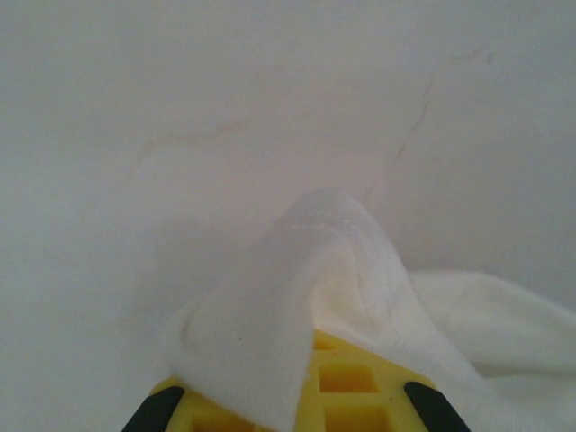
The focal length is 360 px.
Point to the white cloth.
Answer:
[297,297]

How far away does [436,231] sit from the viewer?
0.938ft

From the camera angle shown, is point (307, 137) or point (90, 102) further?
point (307, 137)

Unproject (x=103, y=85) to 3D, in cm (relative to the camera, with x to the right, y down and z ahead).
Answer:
(-11.5, -8.1, 21.8)

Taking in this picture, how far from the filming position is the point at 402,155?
11.02 inches

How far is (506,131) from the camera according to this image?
0.314 meters

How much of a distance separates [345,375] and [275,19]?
253mm

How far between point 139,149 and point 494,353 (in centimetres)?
32.4

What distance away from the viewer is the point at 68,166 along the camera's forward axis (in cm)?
21.0

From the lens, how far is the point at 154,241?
0.728ft

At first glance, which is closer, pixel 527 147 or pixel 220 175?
pixel 220 175

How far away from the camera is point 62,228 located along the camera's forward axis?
8.16 inches

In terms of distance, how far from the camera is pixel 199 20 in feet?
0.780

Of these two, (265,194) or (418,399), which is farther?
(265,194)

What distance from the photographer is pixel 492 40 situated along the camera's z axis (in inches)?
12.40

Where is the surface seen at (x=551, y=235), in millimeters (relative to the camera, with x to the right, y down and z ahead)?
(242, 18, 322)

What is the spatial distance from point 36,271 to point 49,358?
0.167 ft

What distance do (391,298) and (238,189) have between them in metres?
0.145
